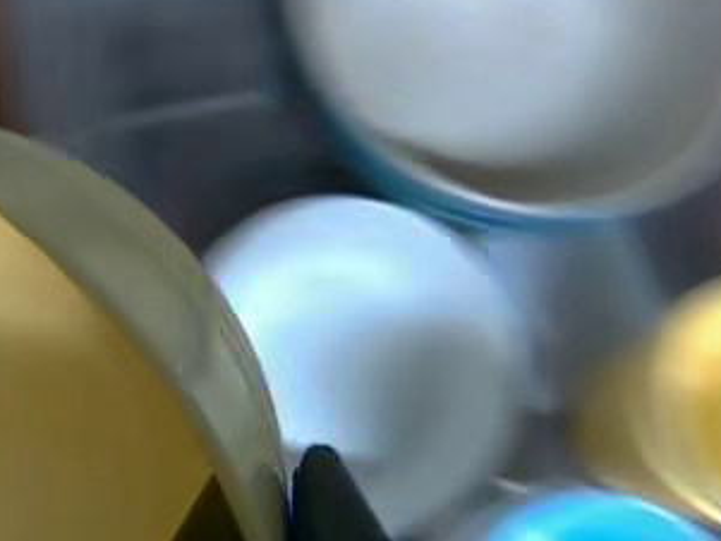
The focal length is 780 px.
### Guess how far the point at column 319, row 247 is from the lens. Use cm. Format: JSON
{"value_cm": 28.9}

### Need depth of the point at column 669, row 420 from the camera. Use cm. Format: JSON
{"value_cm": 24.5}

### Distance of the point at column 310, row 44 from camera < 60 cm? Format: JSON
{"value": true}

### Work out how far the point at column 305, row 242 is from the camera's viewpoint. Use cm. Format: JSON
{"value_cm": 28.6}

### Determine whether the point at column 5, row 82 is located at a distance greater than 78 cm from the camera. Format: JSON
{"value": false}

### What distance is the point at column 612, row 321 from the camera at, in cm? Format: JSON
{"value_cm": 35.4}

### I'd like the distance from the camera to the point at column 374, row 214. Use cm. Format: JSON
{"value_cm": 28.1}

